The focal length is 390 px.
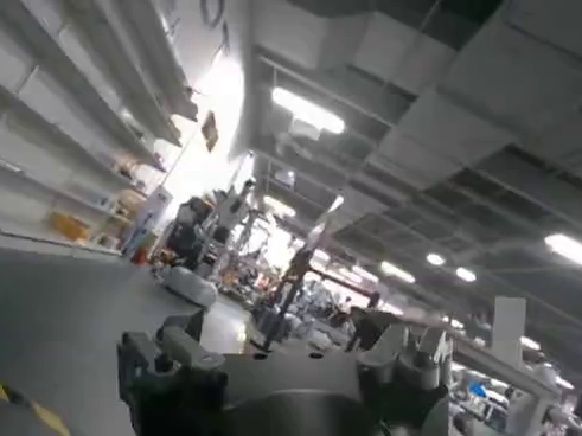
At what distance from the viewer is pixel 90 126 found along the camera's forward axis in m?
2.816

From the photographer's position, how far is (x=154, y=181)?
14.131 feet

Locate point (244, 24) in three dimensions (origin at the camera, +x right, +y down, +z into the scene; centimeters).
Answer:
(-59.8, -247.1, 501.0)

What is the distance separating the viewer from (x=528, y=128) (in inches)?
156.03

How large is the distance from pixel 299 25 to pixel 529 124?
2831mm

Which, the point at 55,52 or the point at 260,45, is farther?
the point at 260,45

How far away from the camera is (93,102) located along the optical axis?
8.203 feet

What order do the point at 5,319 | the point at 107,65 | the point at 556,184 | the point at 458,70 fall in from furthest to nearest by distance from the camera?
the point at 556,184
the point at 458,70
the point at 107,65
the point at 5,319

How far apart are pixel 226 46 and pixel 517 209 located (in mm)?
4735

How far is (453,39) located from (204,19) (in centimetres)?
256.7

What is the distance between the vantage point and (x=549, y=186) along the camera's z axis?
208.75 inches

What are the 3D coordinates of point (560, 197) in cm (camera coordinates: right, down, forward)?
(345.6, -26.5, 527.8)

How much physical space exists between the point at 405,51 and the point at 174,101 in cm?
270.0

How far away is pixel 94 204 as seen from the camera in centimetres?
316.7

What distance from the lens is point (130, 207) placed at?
4043 millimetres

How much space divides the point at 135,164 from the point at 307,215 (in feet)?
18.759

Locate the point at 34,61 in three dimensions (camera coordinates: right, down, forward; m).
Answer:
(-1.408, -0.864, 2.060)

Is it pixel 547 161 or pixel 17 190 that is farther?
pixel 547 161

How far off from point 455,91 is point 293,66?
2.581 m

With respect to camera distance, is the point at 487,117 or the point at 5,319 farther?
the point at 487,117

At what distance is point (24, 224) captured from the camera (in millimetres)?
2361

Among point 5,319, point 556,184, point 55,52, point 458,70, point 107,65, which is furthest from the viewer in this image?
point 556,184

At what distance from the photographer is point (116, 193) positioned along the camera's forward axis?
363.7 cm
